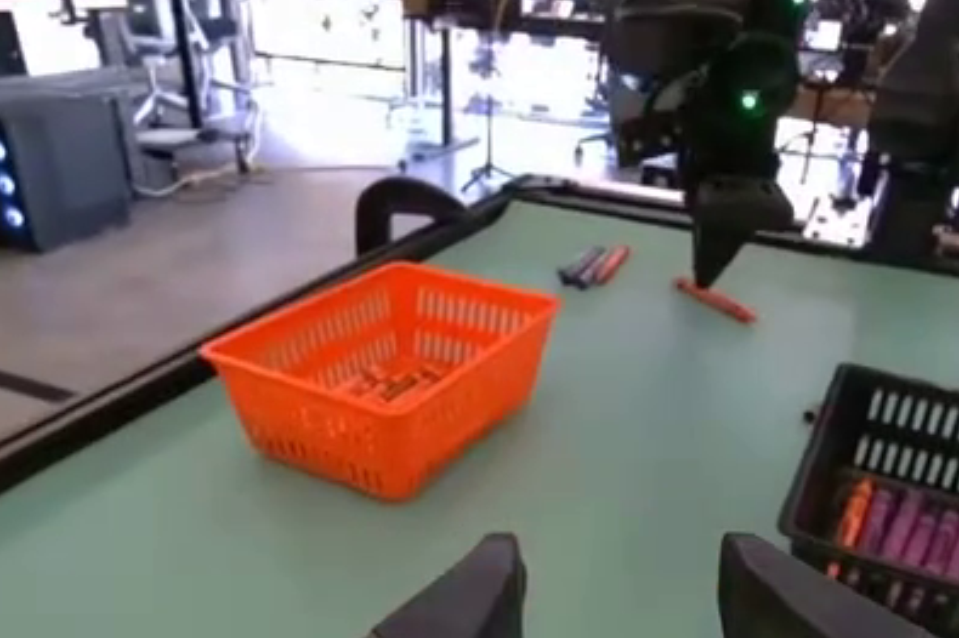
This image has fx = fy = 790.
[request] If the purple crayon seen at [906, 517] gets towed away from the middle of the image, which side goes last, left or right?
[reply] left
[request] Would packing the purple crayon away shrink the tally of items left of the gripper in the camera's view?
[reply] no
